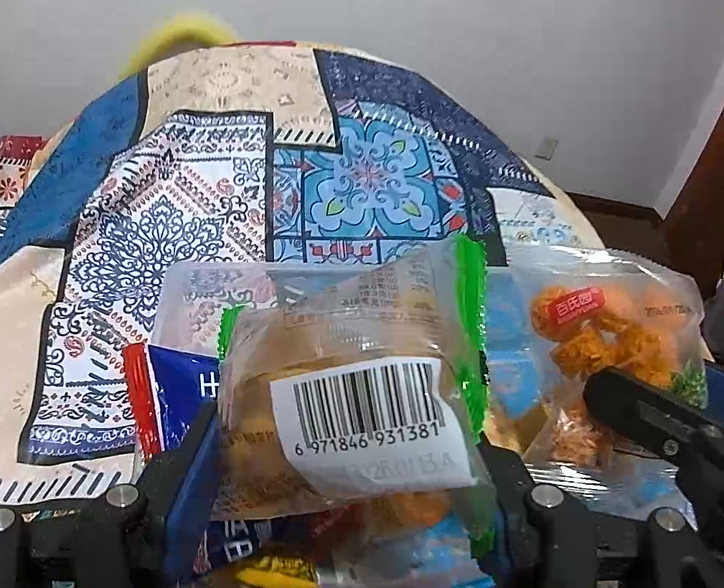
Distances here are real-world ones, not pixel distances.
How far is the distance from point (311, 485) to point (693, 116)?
2.219 metres

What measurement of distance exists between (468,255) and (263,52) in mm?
446

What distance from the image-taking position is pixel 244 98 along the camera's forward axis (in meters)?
0.380

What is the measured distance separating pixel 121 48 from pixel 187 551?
133.2 cm

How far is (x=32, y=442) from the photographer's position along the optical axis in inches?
7.45

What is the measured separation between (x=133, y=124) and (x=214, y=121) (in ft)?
0.359

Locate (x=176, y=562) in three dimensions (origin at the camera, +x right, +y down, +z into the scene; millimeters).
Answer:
(-33, 50, 65)

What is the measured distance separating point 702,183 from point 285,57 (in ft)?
6.546

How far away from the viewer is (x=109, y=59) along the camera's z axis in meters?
0.982

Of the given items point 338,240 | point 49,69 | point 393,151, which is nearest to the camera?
point 338,240

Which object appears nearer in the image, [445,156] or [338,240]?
[338,240]

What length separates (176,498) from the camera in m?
0.073

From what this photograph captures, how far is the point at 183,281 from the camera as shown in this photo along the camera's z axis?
200 mm

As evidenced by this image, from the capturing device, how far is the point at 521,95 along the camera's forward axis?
134.2cm

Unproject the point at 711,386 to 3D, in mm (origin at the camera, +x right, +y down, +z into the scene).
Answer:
(136, 35, 128)

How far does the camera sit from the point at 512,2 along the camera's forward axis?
108.1 cm

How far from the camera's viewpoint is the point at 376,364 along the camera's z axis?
0.274 ft

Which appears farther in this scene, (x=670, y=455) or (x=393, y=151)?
(x=393, y=151)

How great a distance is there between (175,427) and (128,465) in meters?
0.082

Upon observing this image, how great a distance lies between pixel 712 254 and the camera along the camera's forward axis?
150.6 centimetres

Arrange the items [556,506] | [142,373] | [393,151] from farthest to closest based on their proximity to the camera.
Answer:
[393,151]
[142,373]
[556,506]

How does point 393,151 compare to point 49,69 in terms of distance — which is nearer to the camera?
point 393,151

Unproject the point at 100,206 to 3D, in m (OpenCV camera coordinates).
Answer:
(-0.208, -0.071, 0.303)
